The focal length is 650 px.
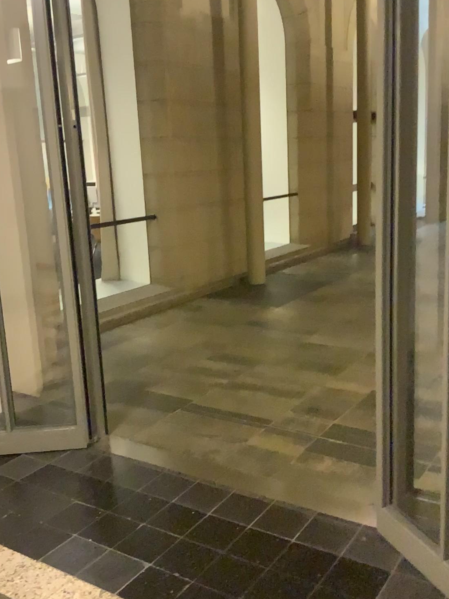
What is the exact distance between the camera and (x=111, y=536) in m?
2.65

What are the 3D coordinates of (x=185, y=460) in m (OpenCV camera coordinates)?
(-0.20, 0.81, 3.29)

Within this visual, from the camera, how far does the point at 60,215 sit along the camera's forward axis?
3.29m

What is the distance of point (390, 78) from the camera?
2.28 metres

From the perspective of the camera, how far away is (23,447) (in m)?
3.46

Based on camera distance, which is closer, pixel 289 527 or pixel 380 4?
pixel 380 4

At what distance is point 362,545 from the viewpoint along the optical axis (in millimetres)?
2503

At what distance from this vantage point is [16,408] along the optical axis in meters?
3.88

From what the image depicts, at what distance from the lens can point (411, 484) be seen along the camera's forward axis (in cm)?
266

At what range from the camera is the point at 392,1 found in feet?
7.15

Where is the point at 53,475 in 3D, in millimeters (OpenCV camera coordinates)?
(-840, 864, 3198)

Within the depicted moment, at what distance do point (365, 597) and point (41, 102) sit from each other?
2516 millimetres

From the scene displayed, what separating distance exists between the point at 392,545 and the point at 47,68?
2566 mm

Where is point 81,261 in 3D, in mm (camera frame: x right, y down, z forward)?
(-751, -200, 3389)

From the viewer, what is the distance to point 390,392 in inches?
104

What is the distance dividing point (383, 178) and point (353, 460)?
1.45 meters

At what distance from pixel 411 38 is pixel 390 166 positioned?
45 cm

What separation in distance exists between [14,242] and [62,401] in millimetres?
1139

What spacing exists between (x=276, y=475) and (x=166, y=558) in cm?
77
